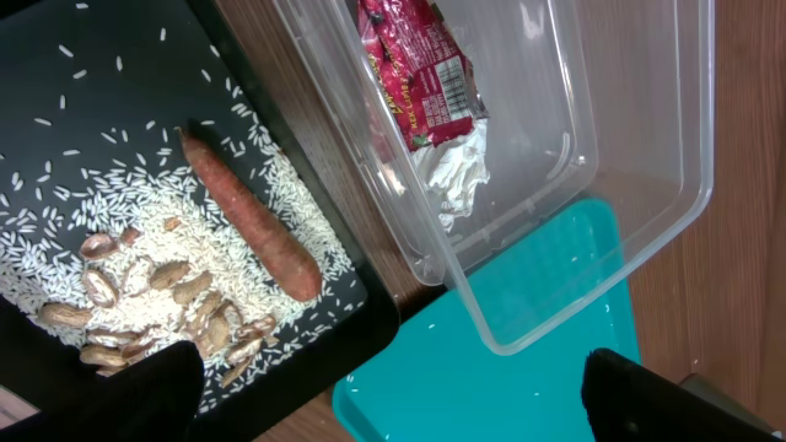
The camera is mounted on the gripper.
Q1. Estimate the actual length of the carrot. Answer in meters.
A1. 0.123

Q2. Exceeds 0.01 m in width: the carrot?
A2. yep

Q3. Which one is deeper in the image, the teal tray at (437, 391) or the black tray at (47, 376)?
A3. teal tray

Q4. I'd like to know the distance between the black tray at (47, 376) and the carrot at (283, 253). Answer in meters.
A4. 0.150

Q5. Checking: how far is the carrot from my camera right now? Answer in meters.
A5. 0.244

